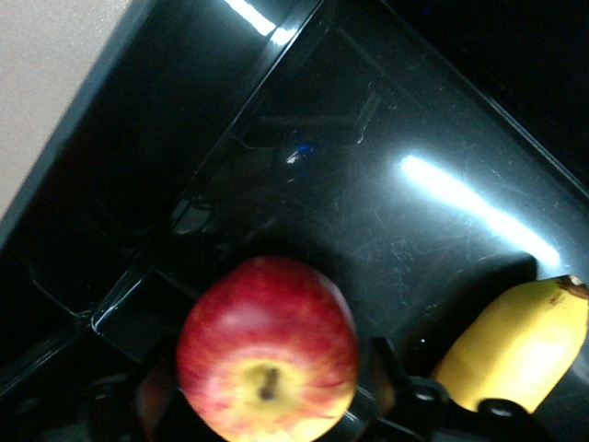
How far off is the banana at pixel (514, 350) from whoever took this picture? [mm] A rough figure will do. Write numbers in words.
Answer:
One hundred fifty-six millimetres
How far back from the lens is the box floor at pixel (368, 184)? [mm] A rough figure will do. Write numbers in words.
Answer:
One hundred seventy-one millimetres
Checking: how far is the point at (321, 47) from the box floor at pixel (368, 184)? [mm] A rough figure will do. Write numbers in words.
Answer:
Sixty-five millimetres
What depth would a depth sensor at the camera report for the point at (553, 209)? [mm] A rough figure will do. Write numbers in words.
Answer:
One hundred seventy-two millimetres
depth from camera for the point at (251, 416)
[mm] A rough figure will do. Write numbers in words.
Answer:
One hundred twenty-eight millimetres
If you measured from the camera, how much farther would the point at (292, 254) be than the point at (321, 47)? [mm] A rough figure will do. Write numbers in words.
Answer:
Twenty-five millimetres
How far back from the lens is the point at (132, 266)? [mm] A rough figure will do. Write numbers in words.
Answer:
One hundred eighty-three millimetres
